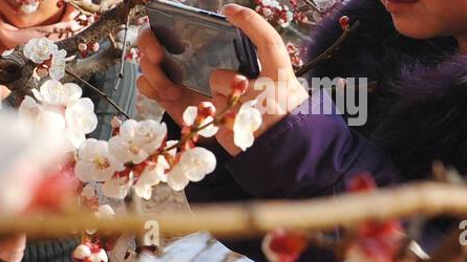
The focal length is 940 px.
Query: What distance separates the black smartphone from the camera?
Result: 84.6 cm
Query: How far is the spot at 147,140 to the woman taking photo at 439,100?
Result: 25.6 cm
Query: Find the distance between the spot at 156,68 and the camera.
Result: 87.8 cm
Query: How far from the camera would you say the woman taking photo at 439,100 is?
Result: 82.9 cm
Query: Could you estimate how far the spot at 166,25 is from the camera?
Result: 85.8 cm
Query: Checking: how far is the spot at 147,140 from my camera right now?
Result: 77.4 cm
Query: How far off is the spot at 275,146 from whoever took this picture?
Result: 76.1 cm
